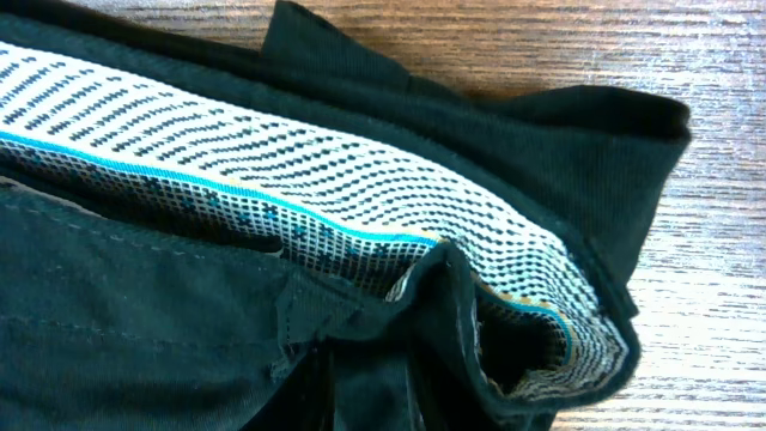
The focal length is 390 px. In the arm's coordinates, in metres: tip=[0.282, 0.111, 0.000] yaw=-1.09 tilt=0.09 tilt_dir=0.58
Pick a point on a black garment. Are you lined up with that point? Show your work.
Black garment: at (570, 150)
Where the gripper would land: (378, 351)
Error right in the image ≈ 0.041 m
Error up in the image ≈ 0.050 m
Image right, in the arm's axes = (cos(yaw), sin(yaw)) = (cos(-1.09), sin(-1.09)) = (0.462, -0.887)
Image up, in the arm's axes = (-sin(yaw), cos(yaw)) = (0.887, 0.462)
Move = error right × image right + error up × image up = 0.041 × (0.462, -0.887) + 0.050 × (0.887, 0.462) = (0.063, -0.013) m
Goal = tip + move = (0.282, 0.111) + (0.063, -0.013) = (0.345, 0.098) m
Length of the move = √(0.063² + (-0.013)²) = 0.064 m
Lined up (within 0.02 m)? 0.064 ≥ 0.02, so no
